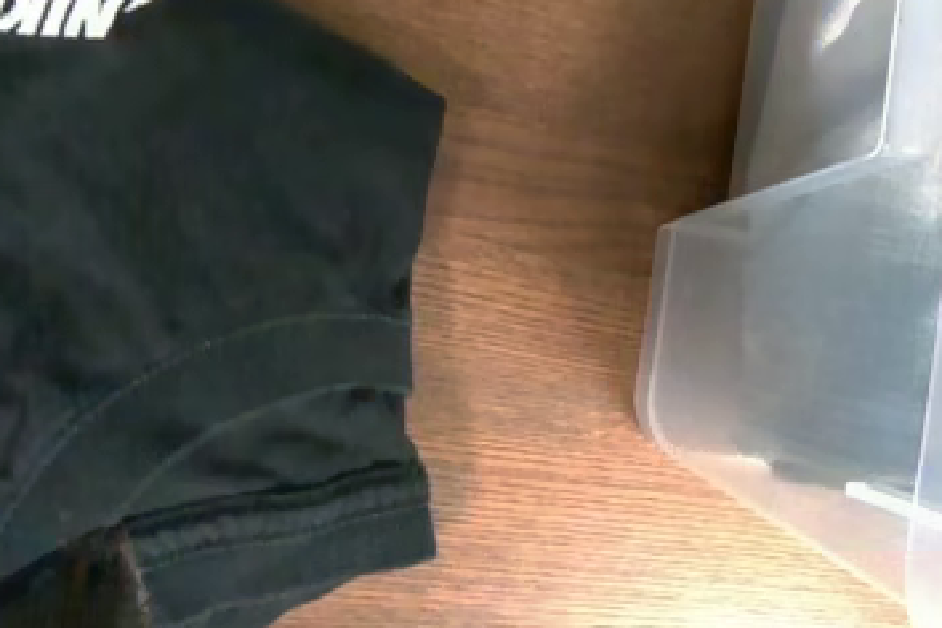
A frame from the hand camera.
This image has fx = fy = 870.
Could you estimate how far the black Nike shirt near (38,264) is from the camera? A rough figure will do. Answer: around 172mm
The black Nike shirt near (38,264) left of the gripper? Write 1 for yes and 0 for no. Answer: 1
